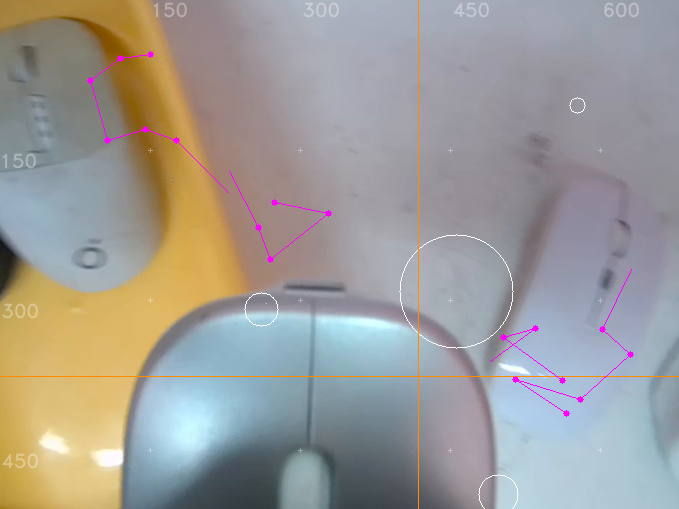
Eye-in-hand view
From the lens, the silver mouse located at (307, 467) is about 7.5 centimeters away.
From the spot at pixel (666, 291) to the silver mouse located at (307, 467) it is 24.9 centimeters.
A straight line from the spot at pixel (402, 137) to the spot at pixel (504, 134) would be 5.1 centimeters long.
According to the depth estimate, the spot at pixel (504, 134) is 24.9 centimeters from the camera.
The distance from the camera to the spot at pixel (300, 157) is 23.9 centimeters.
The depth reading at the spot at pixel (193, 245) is 23.1 centimeters.
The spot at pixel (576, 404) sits 24.8 centimeters from the camera.
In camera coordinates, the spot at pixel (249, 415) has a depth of 7.4 centimeters.
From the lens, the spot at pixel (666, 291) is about 25.9 centimeters away.
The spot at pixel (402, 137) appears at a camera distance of 24.4 centimeters.
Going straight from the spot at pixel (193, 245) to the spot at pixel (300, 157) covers 6.4 centimeters.
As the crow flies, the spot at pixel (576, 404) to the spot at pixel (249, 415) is 22.0 centimeters.
